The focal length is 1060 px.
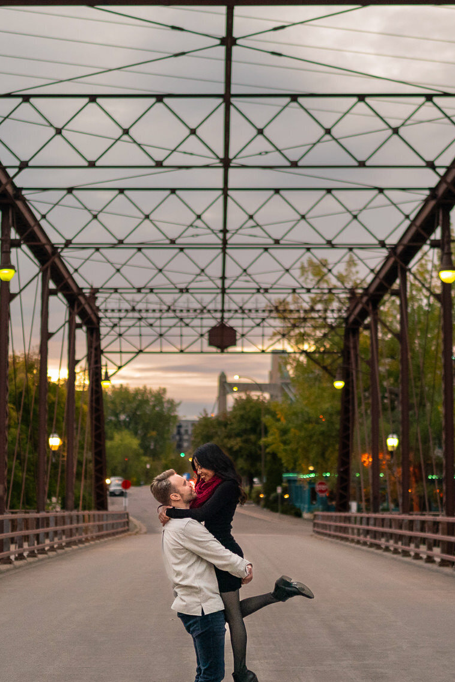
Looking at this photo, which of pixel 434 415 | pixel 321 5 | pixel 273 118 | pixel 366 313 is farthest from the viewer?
pixel 434 415

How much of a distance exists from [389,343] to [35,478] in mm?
19543

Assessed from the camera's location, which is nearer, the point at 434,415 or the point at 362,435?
the point at 434,415

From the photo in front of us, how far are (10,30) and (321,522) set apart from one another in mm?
23751

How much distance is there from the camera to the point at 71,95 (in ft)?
63.0

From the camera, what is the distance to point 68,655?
8736 mm

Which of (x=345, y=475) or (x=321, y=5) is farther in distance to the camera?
(x=345, y=475)

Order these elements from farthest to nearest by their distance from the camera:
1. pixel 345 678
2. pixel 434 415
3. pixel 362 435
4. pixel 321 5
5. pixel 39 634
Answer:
pixel 362 435 → pixel 434 415 → pixel 321 5 → pixel 39 634 → pixel 345 678

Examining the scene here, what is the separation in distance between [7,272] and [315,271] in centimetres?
3918

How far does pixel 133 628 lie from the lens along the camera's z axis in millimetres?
10334

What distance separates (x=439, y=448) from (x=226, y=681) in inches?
1999

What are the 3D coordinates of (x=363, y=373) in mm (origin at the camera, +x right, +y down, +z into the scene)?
(6684, 1573, 52158)

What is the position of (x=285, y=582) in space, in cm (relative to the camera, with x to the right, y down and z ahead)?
(33, 137, 609)

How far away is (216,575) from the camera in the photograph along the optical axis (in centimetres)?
575

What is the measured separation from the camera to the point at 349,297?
120ft

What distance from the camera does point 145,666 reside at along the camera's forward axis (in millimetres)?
8235

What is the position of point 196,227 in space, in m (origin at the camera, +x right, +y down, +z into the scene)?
(-0.82, -2.96, 27.75)

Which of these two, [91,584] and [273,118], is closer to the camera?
[91,584]

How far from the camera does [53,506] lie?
5442 centimetres

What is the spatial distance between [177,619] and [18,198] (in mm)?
13613

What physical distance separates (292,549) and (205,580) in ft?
67.2

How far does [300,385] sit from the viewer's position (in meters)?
60.8

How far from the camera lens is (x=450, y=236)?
22.3 m
